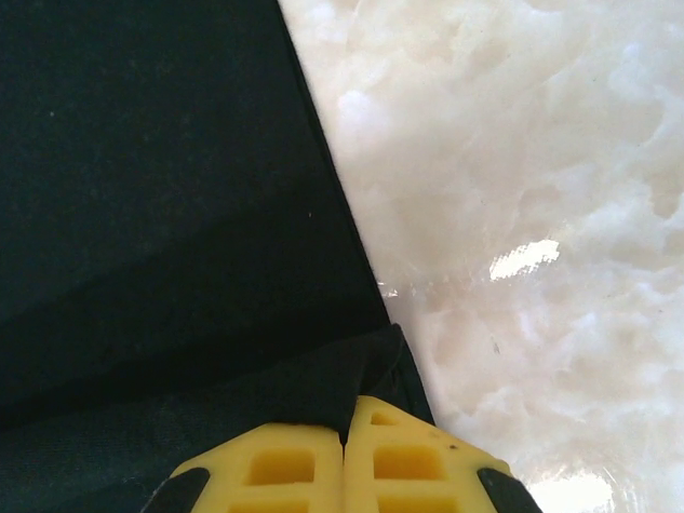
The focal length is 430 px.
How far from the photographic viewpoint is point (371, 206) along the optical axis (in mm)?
136

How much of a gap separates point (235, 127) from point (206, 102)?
0.045 feet

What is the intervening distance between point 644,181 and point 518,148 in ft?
0.117

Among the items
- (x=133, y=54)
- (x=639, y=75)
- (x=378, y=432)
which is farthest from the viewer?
(x=133, y=54)

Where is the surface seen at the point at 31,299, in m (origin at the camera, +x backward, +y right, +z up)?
(-0.166, -0.122, -0.017)

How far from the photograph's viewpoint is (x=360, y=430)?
0.248ft

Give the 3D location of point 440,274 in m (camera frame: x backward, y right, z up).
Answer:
(-0.132, 0.030, -0.006)

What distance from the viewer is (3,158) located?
0.163 m

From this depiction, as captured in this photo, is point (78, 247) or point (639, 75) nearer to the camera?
point (639, 75)

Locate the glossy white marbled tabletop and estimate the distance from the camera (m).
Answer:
(515, 159), 0.126 m

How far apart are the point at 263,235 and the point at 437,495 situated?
101 mm

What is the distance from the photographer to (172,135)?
5.79 inches

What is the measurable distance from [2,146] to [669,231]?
9.06 inches

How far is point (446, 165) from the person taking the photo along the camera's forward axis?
5.14 inches

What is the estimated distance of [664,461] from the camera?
0.392 ft

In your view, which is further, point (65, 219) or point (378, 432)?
point (65, 219)

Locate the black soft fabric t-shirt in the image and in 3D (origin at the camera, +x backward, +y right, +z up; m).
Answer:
[160, 214], at (-0.150, -0.064, 0.015)

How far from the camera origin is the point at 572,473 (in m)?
0.125

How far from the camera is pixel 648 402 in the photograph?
12.0 cm
